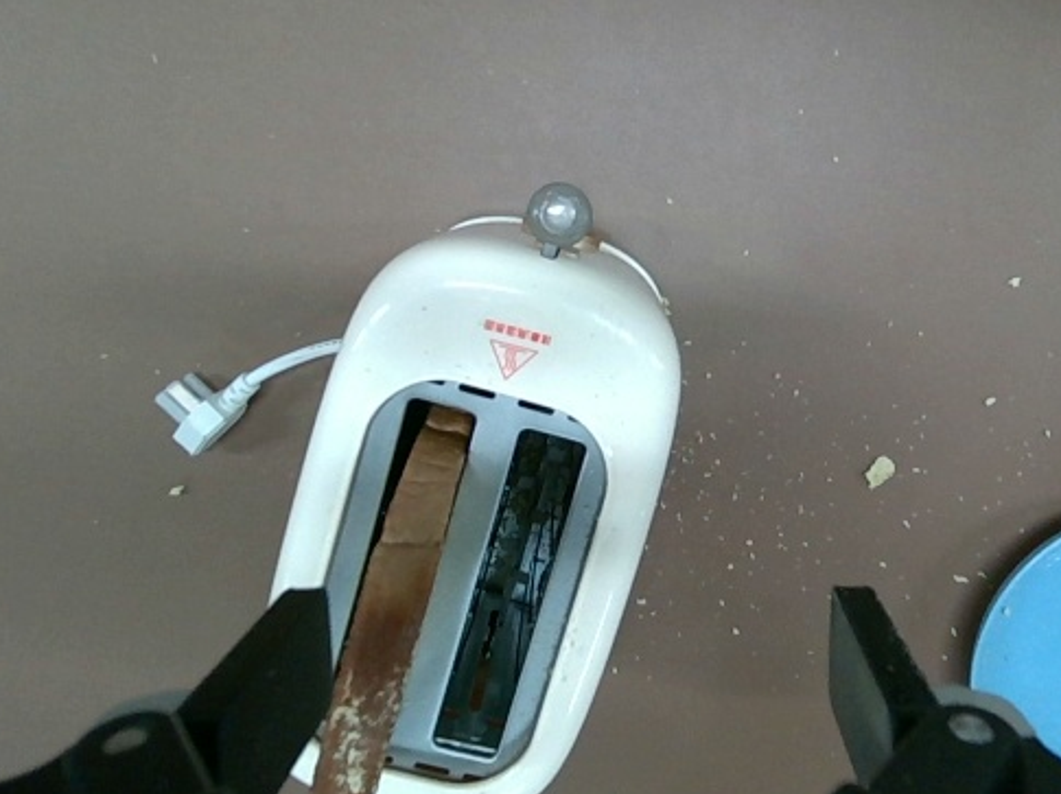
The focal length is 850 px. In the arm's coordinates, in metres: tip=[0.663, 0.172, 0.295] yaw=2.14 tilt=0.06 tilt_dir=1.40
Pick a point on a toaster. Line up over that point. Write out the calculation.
Toaster: pixel (589, 344)
Going straight down, the gripper lands at: (590, 410)
Offset right in the picture ≈ 0.001 m
Offset up in the picture ≈ 0.023 m
Picture right, in the arm's axes = (cos(yaw), sin(yaw)) = (cos(2.14), sin(2.14)) = (-0.539, 0.842)
Picture up, in the arm's axes = (-sin(yaw), cos(yaw)) = (-0.842, -0.539)
Move = offset right × picture right + offset up × picture up = 0.001 × (-0.539, 0.842) + 0.023 × (-0.842, -0.539) = (-0.020, -0.012) m
Target = tip + move = (0.663, 0.172) + (-0.020, -0.012) = (0.643, 0.160) m
Distance to move = √((-0.020)² + (-0.012)²) = 0.023 m
Lined up already (within 0.02 m)? 0.023 ≥ 0.02, so no
